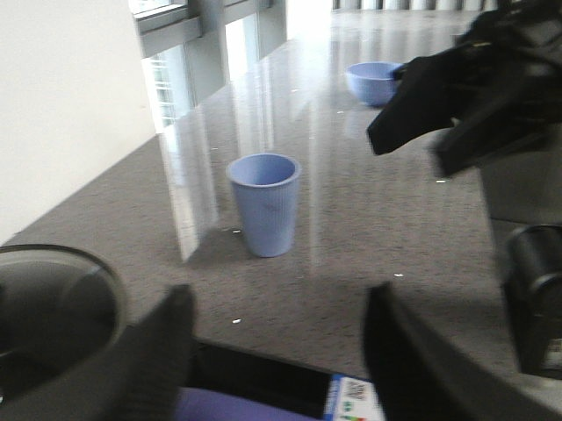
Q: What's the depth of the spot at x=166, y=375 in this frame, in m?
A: About 0.093 metres
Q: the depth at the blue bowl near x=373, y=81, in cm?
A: About 91.6 centimetres
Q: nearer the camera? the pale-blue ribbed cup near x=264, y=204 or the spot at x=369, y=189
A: The pale-blue ribbed cup near x=264, y=204
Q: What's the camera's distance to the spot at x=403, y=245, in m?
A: About 0.539 metres
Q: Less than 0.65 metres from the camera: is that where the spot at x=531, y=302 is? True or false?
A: True
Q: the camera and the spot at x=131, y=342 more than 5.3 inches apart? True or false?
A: False
